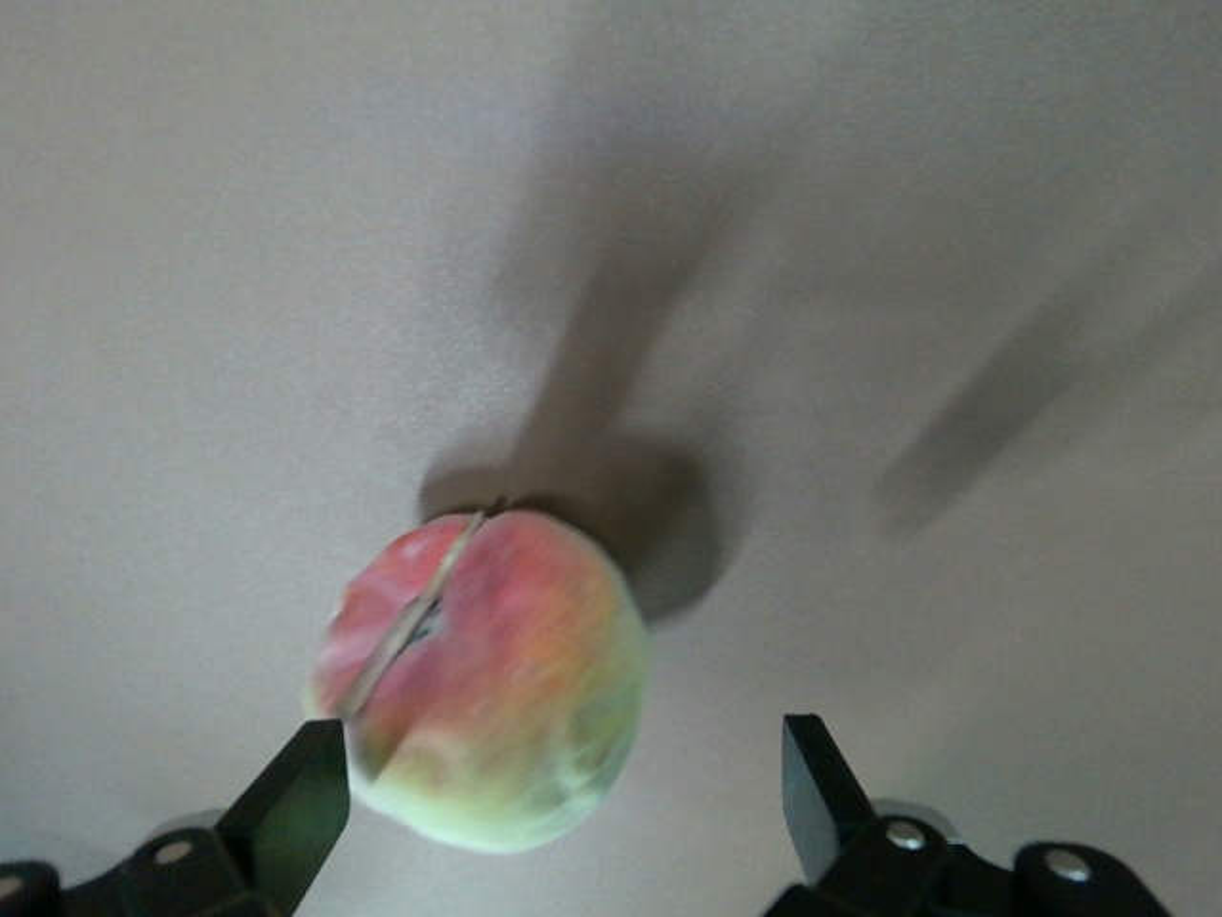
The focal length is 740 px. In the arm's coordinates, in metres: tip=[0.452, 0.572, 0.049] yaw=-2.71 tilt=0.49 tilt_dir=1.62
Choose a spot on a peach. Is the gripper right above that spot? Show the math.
Peach: pixel (485, 679)
Where the gripper would land: (567, 730)
Gap right in the image ≈ -0.013 m
Gap up in the image ≈ 0.026 m
Image right, in the arm's axes = (cos(yaw), sin(yaw)) = (cos(-2.71), sin(-2.71)) = (-0.908, -0.418)
Image up, in the arm's axes = (-sin(yaw), cos(yaw)) = (0.418, -0.908)
Move = gap right × image right + gap up × image up = -0.013 × (-0.908, -0.418) + 0.026 × (0.418, -0.908) = (0.023, -0.018) m
Target = tip + move = (0.452, 0.572) + (0.023, -0.018) = (0.475, 0.554) m
Length of the move = √(0.023² + (-0.018)²) = 0.029 m
Lined up (within 0.02 m)? 0.029 ≥ 0.02, so no
